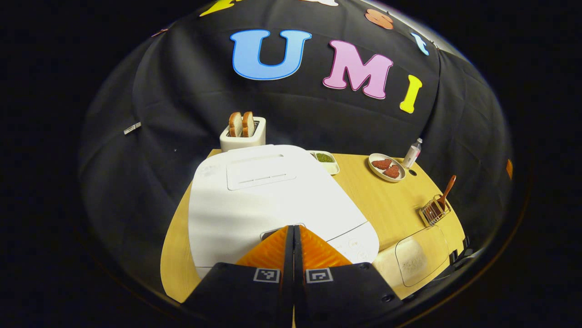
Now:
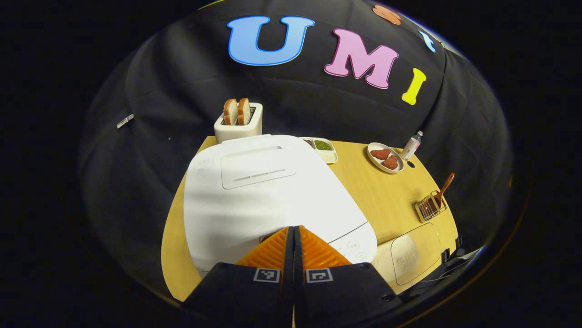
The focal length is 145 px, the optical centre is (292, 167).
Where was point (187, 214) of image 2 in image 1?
[191, 215]
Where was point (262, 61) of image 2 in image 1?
[265, 75]
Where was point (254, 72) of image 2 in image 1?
[258, 86]
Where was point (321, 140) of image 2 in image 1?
[322, 153]
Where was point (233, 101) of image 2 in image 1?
[237, 114]
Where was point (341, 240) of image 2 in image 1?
[342, 238]
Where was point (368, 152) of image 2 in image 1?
[370, 163]
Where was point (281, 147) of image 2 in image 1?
[283, 155]
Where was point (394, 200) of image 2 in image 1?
[397, 208]
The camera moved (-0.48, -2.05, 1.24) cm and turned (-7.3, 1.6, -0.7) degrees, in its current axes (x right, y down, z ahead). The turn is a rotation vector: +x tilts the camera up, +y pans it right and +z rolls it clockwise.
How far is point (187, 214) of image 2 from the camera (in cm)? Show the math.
In image 1: (191, 215)
Lens distortion: too large to triangulate
Depth by eye: about 14.6 cm
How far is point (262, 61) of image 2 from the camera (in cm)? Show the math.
In image 1: (265, 75)
Lens distortion: too large to triangulate
Depth by eye: about 38.1 cm
